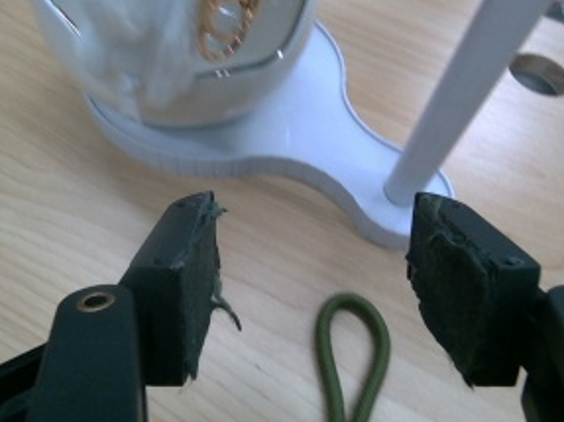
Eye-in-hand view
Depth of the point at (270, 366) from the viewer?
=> 190 mm
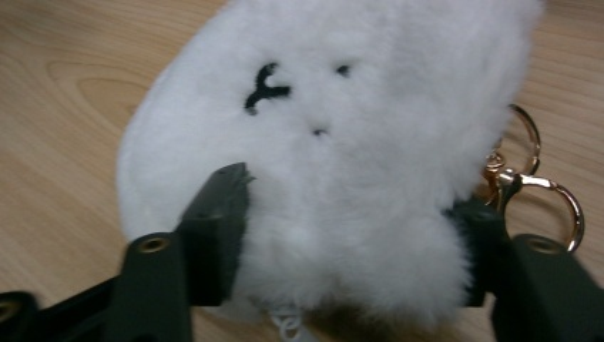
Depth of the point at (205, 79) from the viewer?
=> 132 mm
